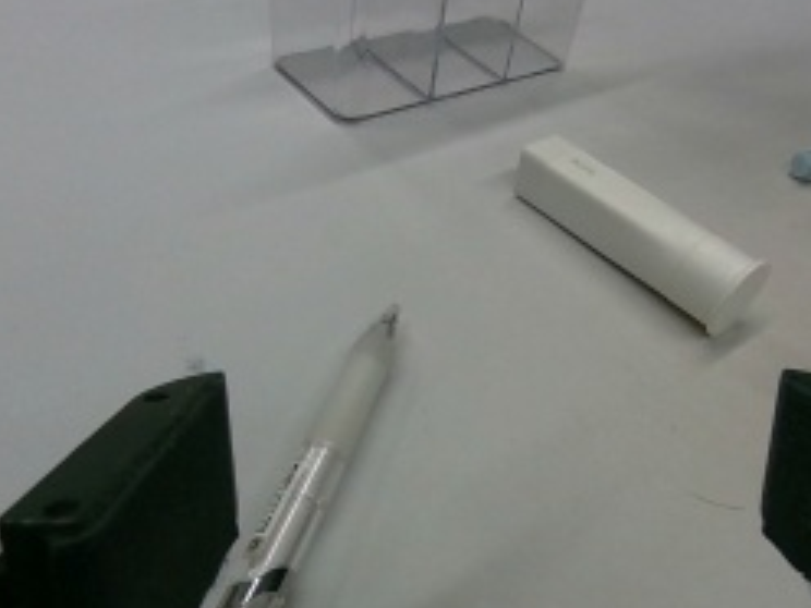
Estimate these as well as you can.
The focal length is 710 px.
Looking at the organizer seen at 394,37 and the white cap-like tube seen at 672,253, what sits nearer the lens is the white cap-like tube.
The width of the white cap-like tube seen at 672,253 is 24 millimetres.
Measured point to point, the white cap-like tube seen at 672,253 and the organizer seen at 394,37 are 130 millimetres apart.
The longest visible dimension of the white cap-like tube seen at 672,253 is 89 millimetres.
